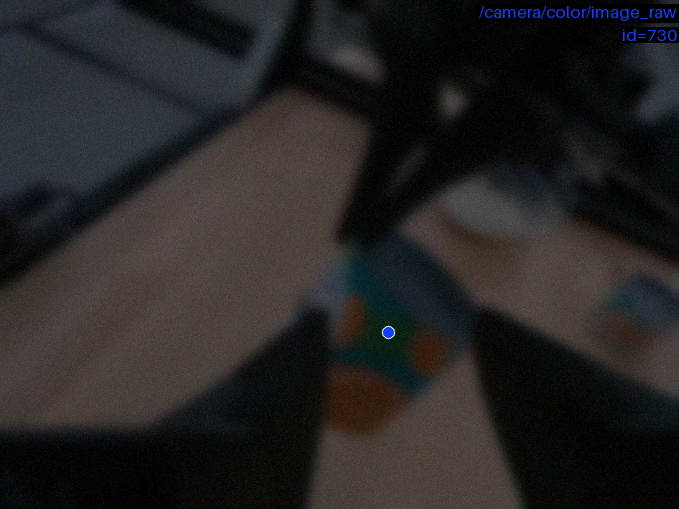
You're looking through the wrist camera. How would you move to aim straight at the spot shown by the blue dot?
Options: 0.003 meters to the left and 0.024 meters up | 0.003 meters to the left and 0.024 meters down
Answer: 0.003 meters to the left and 0.024 meters down
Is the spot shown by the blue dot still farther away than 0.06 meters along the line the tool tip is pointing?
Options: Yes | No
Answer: No
